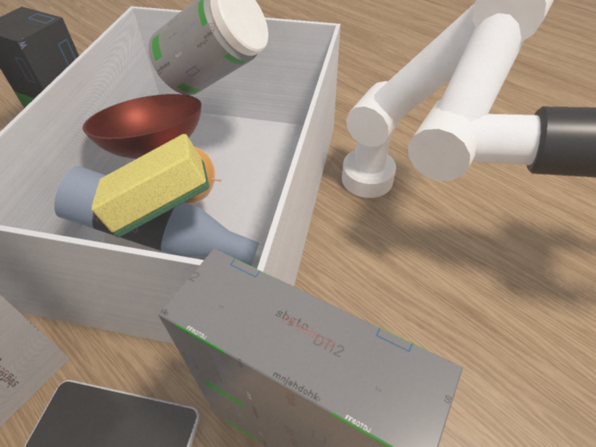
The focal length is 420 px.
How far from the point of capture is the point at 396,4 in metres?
0.979

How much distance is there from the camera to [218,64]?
48.7 cm

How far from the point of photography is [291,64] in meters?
0.612

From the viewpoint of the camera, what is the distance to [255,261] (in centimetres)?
47.2

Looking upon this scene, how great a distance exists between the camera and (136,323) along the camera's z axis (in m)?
0.433

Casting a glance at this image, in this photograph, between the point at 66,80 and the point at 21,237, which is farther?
the point at 66,80

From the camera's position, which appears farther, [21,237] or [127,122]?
[127,122]

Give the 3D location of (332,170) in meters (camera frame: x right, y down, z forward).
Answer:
(0.051, -0.078, 0.624)

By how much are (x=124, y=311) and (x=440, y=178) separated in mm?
328

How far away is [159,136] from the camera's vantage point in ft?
1.507

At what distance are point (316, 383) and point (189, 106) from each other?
427 millimetres

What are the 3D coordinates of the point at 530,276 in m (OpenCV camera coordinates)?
(0.278, 0.064, 0.503)

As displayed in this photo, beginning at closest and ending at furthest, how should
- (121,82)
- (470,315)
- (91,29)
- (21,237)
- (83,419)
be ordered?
1. (21,237)
2. (83,419)
3. (470,315)
4. (121,82)
5. (91,29)

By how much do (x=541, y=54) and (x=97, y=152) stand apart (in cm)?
82.6

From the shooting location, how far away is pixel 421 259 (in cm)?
52.1

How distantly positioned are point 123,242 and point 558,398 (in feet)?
1.668

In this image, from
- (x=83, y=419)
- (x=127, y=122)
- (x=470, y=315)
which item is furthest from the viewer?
(x=127, y=122)

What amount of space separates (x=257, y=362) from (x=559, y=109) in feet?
1.037

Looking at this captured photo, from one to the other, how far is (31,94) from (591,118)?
0.644 meters

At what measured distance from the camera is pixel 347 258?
1.719 ft

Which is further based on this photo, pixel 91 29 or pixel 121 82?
pixel 91 29

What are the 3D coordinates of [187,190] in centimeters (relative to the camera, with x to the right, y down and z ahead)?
(-10.1, -3.0, 38.3)

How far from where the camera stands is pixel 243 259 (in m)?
0.472
